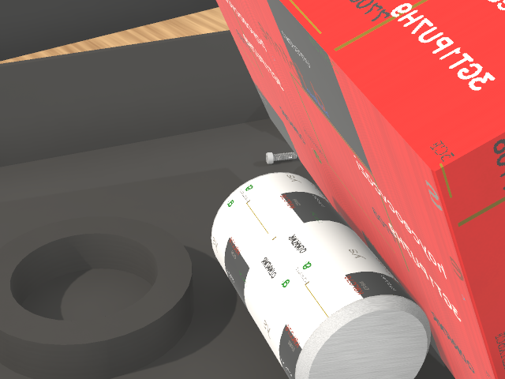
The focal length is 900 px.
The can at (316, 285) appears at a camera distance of 0.394 m.
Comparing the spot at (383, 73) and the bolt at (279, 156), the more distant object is the bolt at (279, 156).
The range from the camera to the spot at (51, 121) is 0.613 m.
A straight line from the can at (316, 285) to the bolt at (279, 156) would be 0.229 m long.
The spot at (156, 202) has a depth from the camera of 0.574 m.
